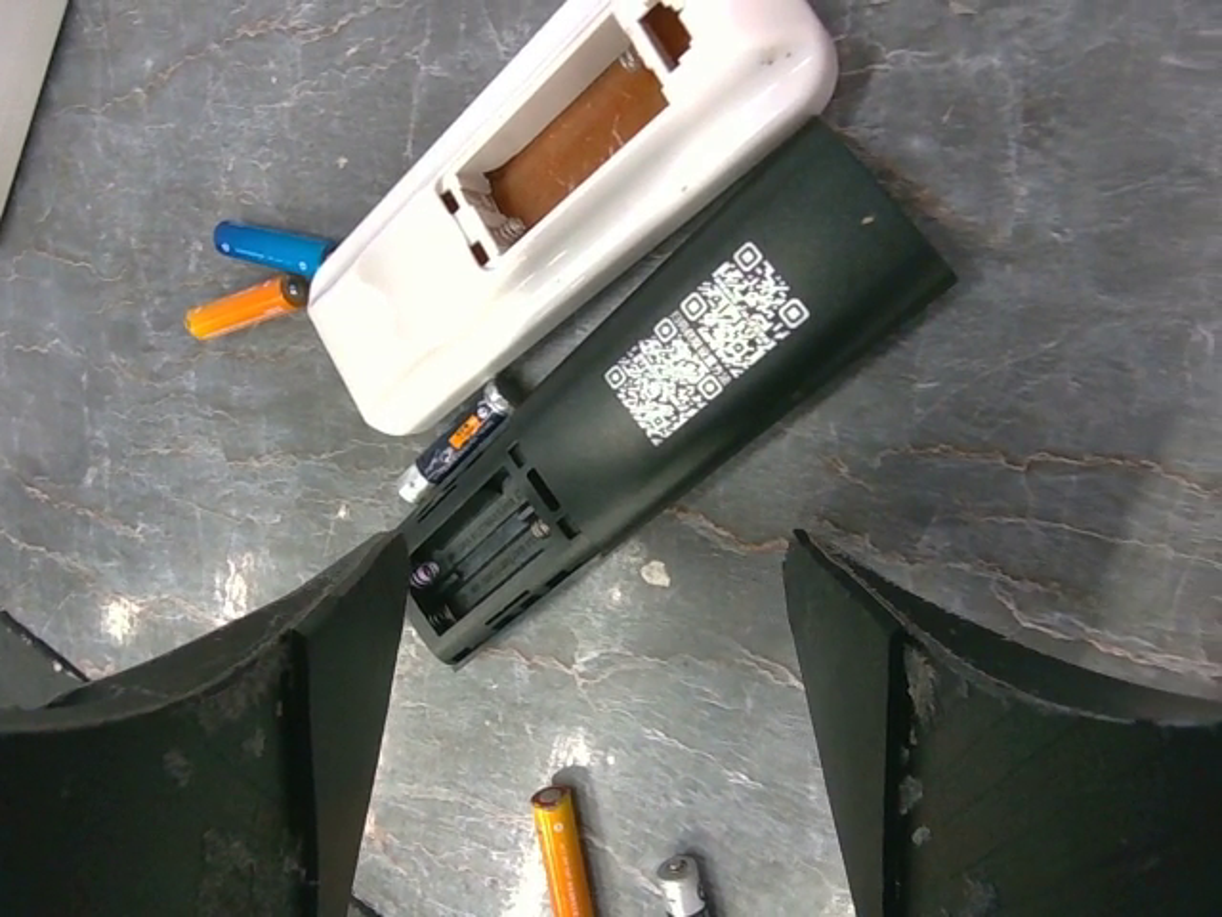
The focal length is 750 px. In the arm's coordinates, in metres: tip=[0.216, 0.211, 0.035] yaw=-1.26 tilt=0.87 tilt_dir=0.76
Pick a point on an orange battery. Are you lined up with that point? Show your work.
Orange battery: pixel (554, 803)
Where the gripper would land, going straight down: (625, 536)
Gap right in the image ≈ -0.023 m
Gap up in the image ≈ -0.072 m
Image right, in the arm's axes = (cos(yaw), sin(yaw)) = (cos(-1.26), sin(-1.26)) = (0.306, -0.952)
Image up, in the arm's axes = (-sin(yaw), cos(yaw)) = (0.952, 0.306)
Move = gap right × image right + gap up × image up = -0.023 × (0.306, -0.952) + (-0.072) × (0.952, 0.306) = (-0.076, 0.000) m
Target = tip + move = (0.216, 0.211) + (-0.076, 0.000) = (0.140, 0.211) m
Length of the move = √((-0.076)² + 0.000²) = 0.076 m
Lined up (within 0.02 m)? 0.076 ≥ 0.02, so no
